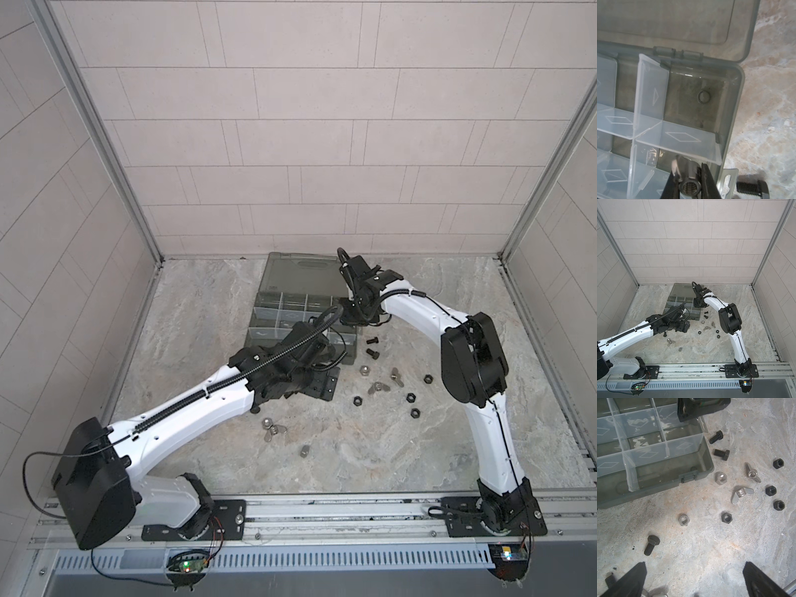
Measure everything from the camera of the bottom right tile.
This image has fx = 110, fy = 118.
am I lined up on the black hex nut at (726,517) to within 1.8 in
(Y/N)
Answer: N
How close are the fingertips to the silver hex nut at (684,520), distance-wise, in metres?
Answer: Looks like 0.153 m.
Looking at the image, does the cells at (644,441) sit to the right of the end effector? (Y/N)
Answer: N
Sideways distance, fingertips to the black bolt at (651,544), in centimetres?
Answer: 8.1 cm left to line up with the black bolt at (651,544).
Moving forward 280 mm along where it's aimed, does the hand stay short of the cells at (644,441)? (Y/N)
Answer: N
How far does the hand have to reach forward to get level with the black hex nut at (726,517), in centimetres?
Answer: Approx. 15.5 cm.
